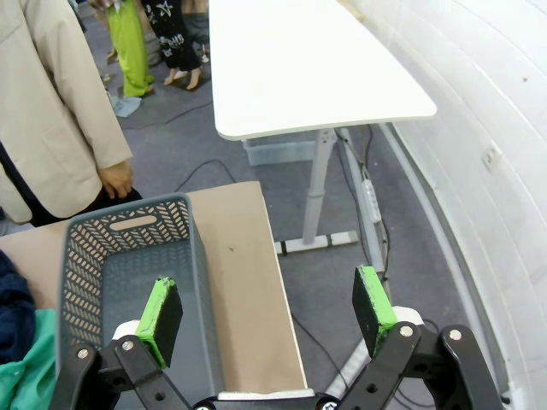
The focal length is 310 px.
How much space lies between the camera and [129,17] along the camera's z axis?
69.88 inches

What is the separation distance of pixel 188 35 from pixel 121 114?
0.804 meters

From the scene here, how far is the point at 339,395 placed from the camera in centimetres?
111.0

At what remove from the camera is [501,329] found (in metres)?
1.077

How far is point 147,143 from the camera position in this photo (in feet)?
6.427

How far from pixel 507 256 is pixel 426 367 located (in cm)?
133.5

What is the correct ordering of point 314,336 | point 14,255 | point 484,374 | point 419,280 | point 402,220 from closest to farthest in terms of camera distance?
point 484,374, point 14,255, point 314,336, point 419,280, point 402,220

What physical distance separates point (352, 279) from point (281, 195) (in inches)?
23.37

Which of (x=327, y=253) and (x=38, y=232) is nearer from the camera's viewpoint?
(x=38, y=232)

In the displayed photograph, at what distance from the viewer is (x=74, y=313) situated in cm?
38.7

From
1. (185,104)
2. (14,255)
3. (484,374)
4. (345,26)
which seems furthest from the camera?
(185,104)

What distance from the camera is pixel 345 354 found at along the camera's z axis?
1221 mm

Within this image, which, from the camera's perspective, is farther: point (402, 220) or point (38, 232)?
point (402, 220)

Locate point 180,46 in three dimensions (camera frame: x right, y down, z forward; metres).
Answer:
(-0.726, -1.285, 2.108)

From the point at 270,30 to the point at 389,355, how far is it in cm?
116.6

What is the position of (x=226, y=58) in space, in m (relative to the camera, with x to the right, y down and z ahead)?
(-0.151, -0.487, 0.898)

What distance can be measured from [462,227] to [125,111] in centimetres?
240.8

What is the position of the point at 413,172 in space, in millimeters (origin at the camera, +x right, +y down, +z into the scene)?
(821, -233, 1715)

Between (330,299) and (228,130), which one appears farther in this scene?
(330,299)

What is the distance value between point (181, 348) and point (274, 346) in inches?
5.77

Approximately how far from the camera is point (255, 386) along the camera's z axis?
41.0cm

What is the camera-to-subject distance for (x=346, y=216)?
5.248 ft

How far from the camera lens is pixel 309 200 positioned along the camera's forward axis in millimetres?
1163
